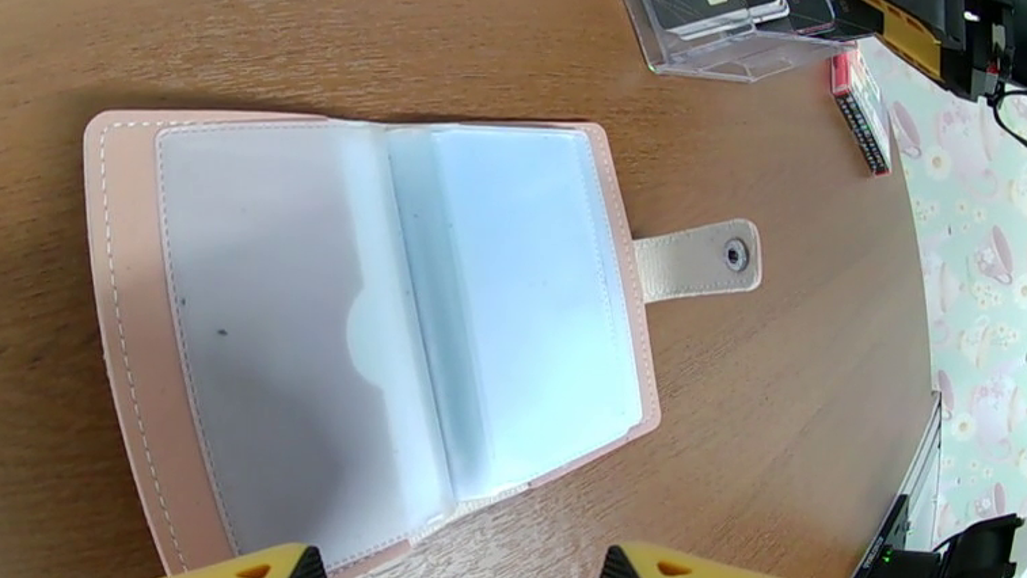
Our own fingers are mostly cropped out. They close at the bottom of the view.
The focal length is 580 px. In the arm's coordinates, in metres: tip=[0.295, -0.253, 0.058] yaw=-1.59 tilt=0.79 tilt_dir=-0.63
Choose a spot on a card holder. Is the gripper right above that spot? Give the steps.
Card holder: pixel (361, 329)
Spot straight below the gripper: (394, 511)
Offset right in the picture ≈ -0.009 m
Offset up in the picture ≈ 0.042 m
Picture right, in the arm's axes = (cos(yaw), sin(yaw)) = (cos(-1.59), sin(-1.59)) = (-0.019, -1.000)
Picture up, in the arm's axes = (-sin(yaw), cos(yaw)) = (1.000, -0.019)
Move = offset right * picture right + offset up * picture up = -0.009 * (-0.019, -1.000) + 0.042 * (1.000, -0.019) = (0.042, 0.008) m
New position = tip + move = (0.295, -0.253) + (0.042, 0.008) = (0.337, -0.245) m
Distance to move = sqrt(0.042^2 + 0.008^2) = 0.043 m
Lined up (within 0.02 m)? 0.043 >= 0.02, so no
